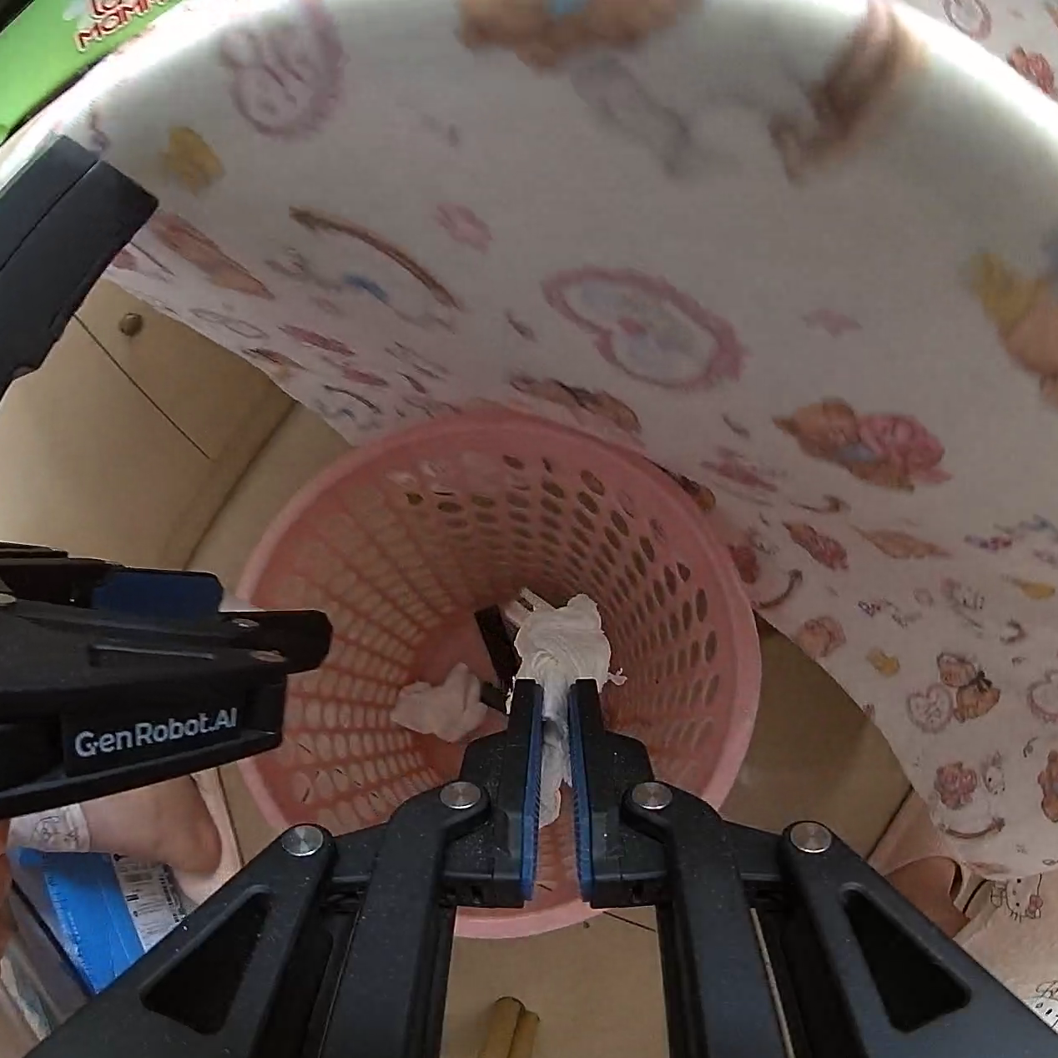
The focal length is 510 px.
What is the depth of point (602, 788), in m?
0.081
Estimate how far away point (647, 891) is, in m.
0.063
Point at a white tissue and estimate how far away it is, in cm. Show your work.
Location: (451, 709)
Edges: (427, 683), (453, 742)
Apparent size = √((453 - 427)² + (742 - 683)²) = 64 px
Physical size ≈ 5.1 cm
Distance = focal length · physical size / apparent size = 510 · 5.1 / 64 = 40.6 cm
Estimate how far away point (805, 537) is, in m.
0.192
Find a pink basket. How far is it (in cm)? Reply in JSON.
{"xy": [428, 525], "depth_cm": 30.2}
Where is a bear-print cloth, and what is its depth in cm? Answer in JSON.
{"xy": [808, 254], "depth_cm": 4.2}
